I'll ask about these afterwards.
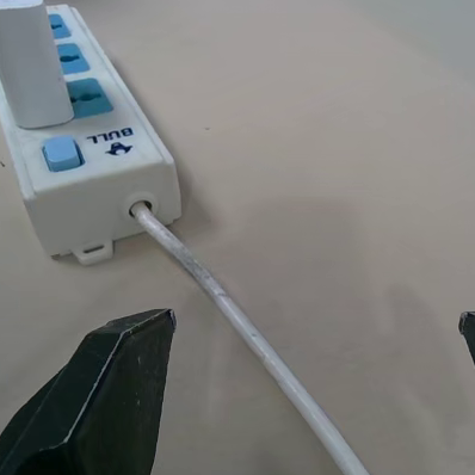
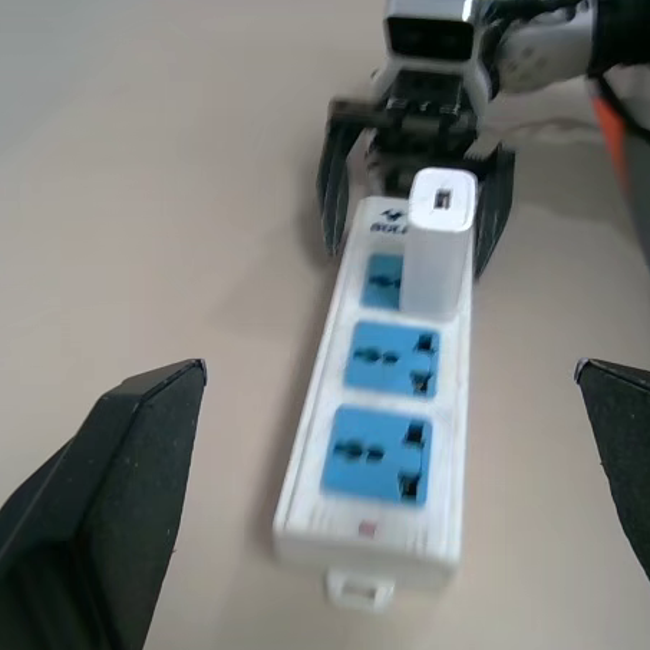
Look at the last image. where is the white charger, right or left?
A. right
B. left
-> A
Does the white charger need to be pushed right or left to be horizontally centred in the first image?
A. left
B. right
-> B
